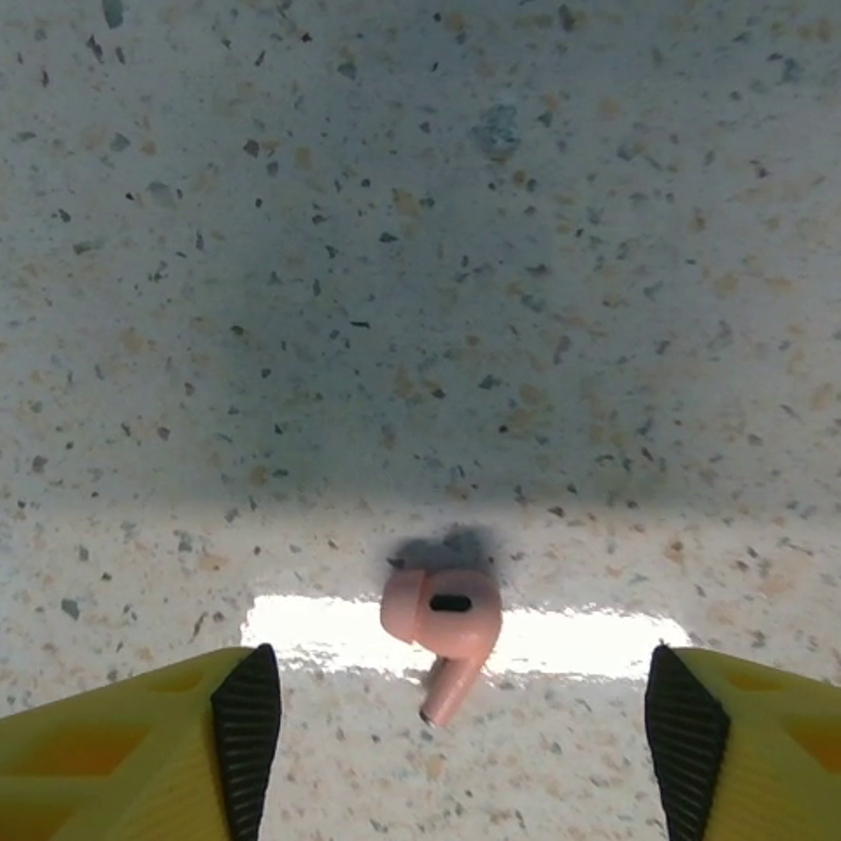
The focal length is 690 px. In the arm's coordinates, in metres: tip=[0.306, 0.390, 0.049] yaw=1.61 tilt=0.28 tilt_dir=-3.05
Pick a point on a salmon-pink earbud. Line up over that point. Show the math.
Salmon-pink earbud: pixel (445, 612)
Where the gripper would land: (462, 610)
Offset right in the image ≈ -0.002 m
Offset up in the image ≈ -0.001 m
Image right, in the arm's axes = (cos(yaw), sin(yaw)) = (cos(1.61), sin(1.61)) = (-0.039, 0.999)
Image up, in the arm's axes = (-sin(yaw), cos(yaw)) = (-0.999, -0.039)
Move = offset right × image right + offset up × image up = -0.002 × (-0.039, 0.999) + (-0.001) × (-0.999, -0.039) = (0.001, -0.002) m
Goal = tip + move = (0.306, 0.390) + (0.001, -0.002) = (0.307, 0.388) m
Length of the move = √(0.001² + (-0.002)²) = 0.002 m
Lined up before the move (within 0.02 m)? 0.002 < 0.02, so yes
